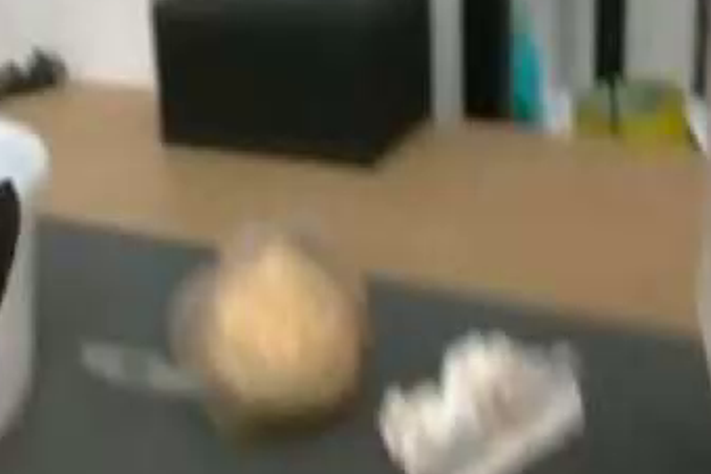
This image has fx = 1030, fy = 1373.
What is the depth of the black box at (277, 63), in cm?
83.8
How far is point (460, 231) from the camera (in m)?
0.668
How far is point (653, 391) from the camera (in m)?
0.493
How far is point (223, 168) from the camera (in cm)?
80.1
